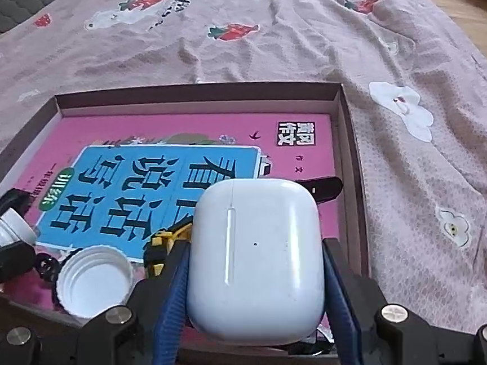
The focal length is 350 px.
Quick one: depth of the smooth white earbud case?
Answer:
10.3 cm
How wide should I open the fingers to get around the smooth white earbud case?
Answer:
4.2 cm
